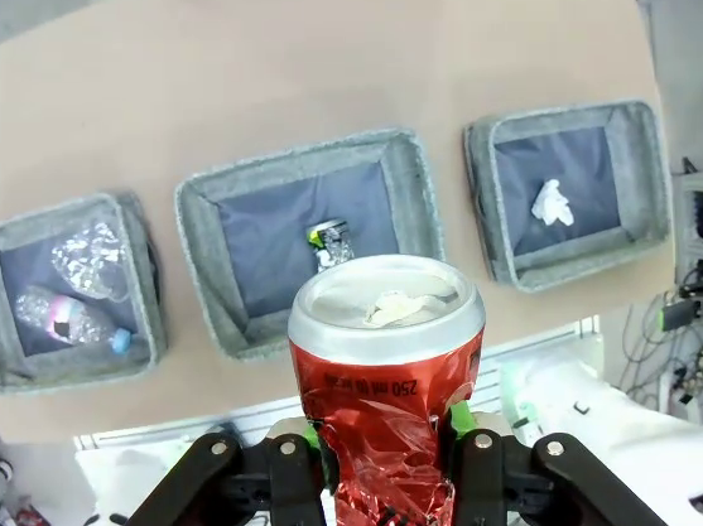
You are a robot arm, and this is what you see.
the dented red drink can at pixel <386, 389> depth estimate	10.8 cm
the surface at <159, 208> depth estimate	55.3 cm
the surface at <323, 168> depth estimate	56.3 cm
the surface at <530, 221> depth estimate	61.4 cm
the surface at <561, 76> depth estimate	59.5 cm
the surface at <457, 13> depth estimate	56.1 cm
